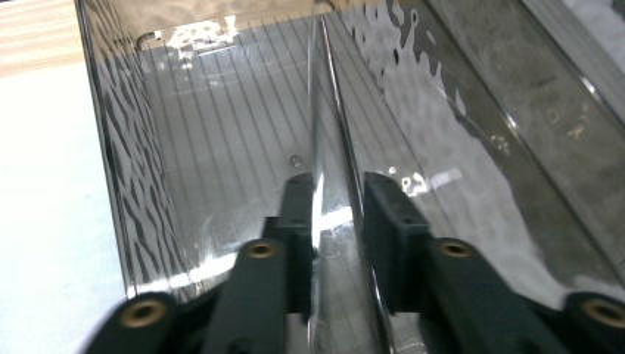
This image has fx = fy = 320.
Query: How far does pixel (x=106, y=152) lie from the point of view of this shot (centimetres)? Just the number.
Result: 10.9
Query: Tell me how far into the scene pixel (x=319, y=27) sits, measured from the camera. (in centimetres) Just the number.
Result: 24.0
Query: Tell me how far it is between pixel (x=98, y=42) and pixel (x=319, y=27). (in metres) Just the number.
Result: 0.152
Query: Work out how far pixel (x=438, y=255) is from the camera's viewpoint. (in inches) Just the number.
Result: 2.7
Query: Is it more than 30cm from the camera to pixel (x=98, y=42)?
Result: no
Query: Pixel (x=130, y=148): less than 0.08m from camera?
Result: no
